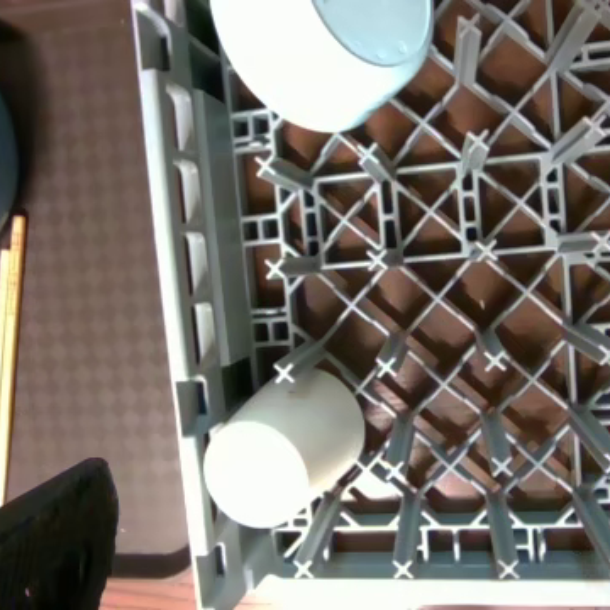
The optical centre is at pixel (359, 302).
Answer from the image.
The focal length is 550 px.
Where does the cup lie, in m, relative to the point between the gripper's closed fingertips? Use camera axes x right, y down, z forward.

(-0.038, 0.039, 0.182)

